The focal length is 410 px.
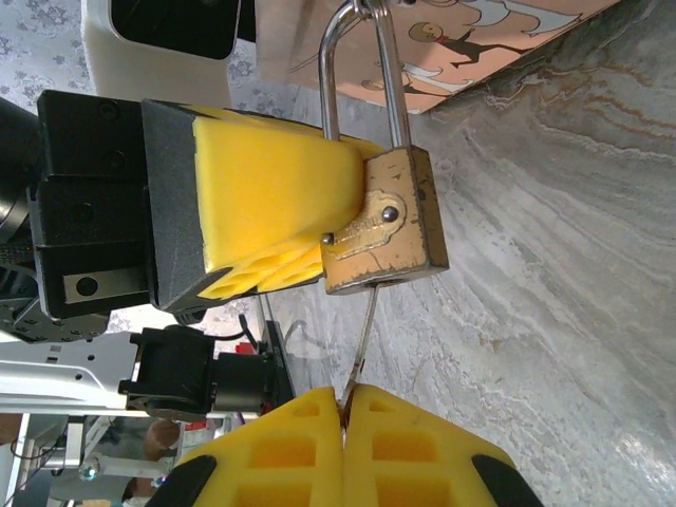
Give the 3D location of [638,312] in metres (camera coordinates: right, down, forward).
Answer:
(0.070, 0.014, 0.095)

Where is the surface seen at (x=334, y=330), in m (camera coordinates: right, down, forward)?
(-0.004, 0.056, 0.303)

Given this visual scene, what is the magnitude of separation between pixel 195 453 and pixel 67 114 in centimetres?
10.2

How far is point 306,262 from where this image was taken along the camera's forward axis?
0.11 metres

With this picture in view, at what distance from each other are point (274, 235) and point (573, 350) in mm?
85

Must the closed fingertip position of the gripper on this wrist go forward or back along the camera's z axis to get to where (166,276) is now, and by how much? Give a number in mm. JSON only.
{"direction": "forward", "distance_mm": 18}

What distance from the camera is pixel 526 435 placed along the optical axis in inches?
4.75

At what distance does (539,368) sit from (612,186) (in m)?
0.05

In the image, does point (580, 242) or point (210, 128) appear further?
point (580, 242)

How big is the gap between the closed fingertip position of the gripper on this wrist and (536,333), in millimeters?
66

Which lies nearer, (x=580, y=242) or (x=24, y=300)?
(x=580, y=242)

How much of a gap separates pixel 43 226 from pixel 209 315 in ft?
2.19

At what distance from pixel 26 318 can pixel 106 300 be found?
5.17 inches

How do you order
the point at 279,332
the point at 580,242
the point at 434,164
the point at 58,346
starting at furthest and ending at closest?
the point at 279,332 → the point at 58,346 → the point at 434,164 → the point at 580,242

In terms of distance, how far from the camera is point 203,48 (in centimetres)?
14.6

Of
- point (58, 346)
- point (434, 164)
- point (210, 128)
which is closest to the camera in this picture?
point (210, 128)

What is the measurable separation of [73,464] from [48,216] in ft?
3.16

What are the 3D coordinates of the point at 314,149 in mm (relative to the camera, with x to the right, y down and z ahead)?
(-5, -22, 88)

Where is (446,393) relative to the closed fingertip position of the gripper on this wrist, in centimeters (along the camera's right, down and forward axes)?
(4.1, 1.9, 6.8)

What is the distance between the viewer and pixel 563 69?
128mm

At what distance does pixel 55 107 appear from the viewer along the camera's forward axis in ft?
0.37

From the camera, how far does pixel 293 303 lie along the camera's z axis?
44.6 centimetres

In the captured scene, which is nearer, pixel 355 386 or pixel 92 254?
pixel 355 386

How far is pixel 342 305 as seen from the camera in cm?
29.3

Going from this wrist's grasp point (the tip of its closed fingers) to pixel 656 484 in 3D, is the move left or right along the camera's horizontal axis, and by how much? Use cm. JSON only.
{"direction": "right", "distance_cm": 6.6}

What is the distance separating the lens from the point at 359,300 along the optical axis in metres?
0.26

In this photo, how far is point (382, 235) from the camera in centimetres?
8.4
